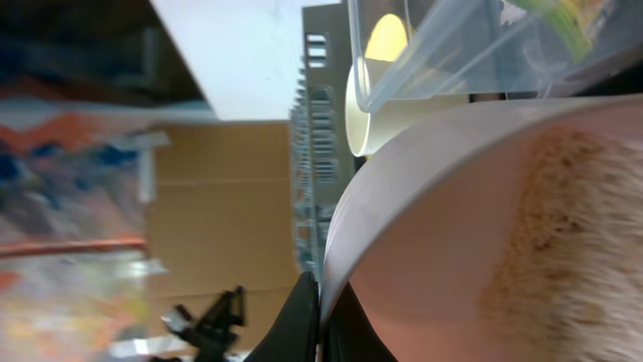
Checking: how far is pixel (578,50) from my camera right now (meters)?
0.147m
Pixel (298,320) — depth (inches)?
2.7in
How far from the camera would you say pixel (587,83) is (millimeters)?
145mm
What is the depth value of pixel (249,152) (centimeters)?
116.9cm
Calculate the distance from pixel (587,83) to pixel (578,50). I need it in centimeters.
1.6cm
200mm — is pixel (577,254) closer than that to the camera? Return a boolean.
True
